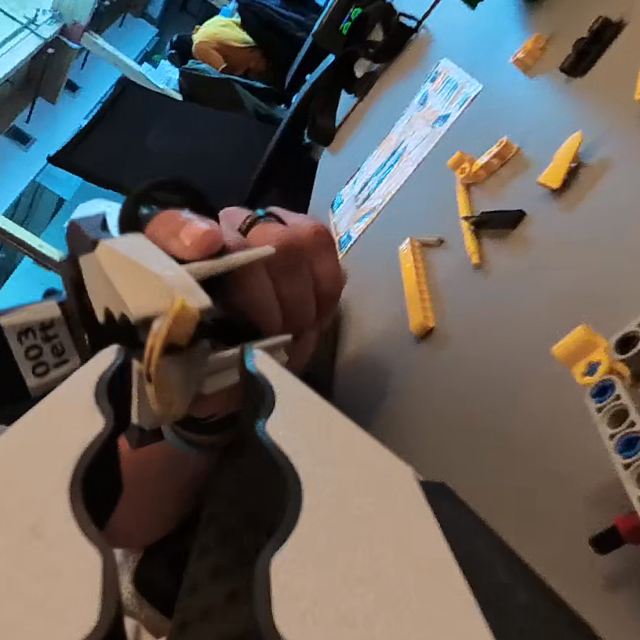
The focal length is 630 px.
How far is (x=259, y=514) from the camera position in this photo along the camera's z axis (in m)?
0.29

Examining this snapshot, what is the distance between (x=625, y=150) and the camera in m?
0.27

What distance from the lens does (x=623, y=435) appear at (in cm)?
13.1

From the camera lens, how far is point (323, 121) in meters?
0.73

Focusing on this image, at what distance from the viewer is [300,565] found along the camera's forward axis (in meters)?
0.08

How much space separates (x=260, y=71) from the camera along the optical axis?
14.169ft
